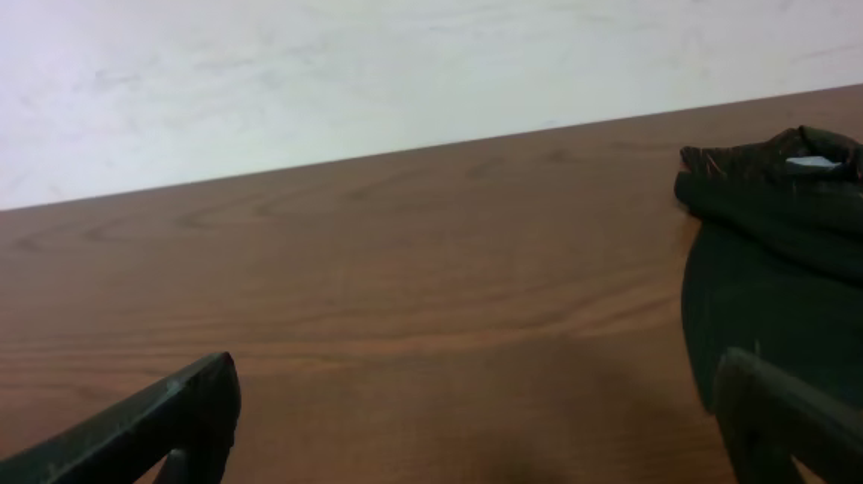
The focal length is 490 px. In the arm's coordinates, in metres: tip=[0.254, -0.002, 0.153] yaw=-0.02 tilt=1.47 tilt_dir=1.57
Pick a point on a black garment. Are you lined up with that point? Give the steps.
Black garment: at (820, 282)
Where the gripper would land if lowered vertically: below the picture
Offset right in the picture ≈ 0.199 m
Offset up in the picture ≈ 0.183 m
Picture right, in the arm's axes = (cos(yaw), sin(yaw)) = (cos(-0.02), sin(-0.02)) = (1.000, -0.020)
Picture up, in the arm's axes = (-sin(yaw), cos(yaw)) = (0.020, 1.000)
Move = offset right × picture right + offset up × picture up = 0.199 × (1.000, -0.020) + 0.183 × (0.020, 1.000) = (0.203, 0.179) m
Target = tip + move = (0.254, -0.002) + (0.203, 0.179) = (0.457, 0.177) m
Length of the move = √(0.203² + 0.179²) = 0.271 m
Lined up (within 0.02 m)? 0.271 ≥ 0.02, so no
